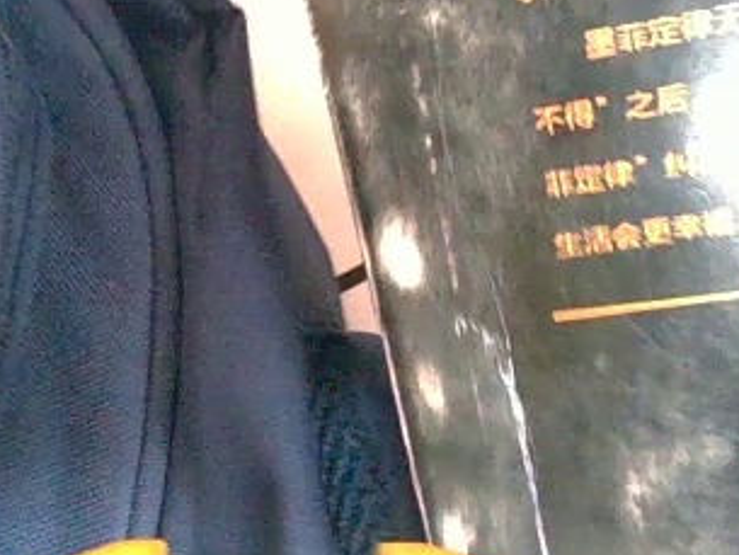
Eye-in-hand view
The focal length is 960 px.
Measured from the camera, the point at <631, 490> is 13 centimeters away.
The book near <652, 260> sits 12 centimeters from the camera.
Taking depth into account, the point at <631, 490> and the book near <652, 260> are 3 centimeters apart.
